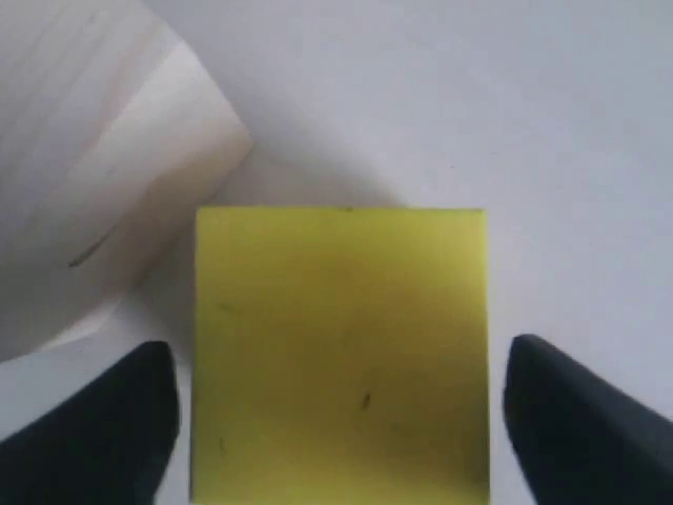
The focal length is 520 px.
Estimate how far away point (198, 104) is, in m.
0.119
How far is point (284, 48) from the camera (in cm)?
17.6
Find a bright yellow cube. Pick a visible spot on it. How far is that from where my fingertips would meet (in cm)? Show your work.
Where the fingertips would meet: at (340, 378), depth ≈ 12.0 cm
Bright yellow cube: at (342, 362), depth ≈ 10.6 cm
Forward = object depth - fingertip depth = 10.6 - 12.0 = -1.4 cm
Right of the fingertips ≈ 0.0 cm
Down from the fingertips ≈ -0.7 cm
Total distance = √(forward² + right² + down²) = √((-1.4)² + 0.0² + (-0.7)²) = 1.6 cm
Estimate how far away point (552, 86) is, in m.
0.174
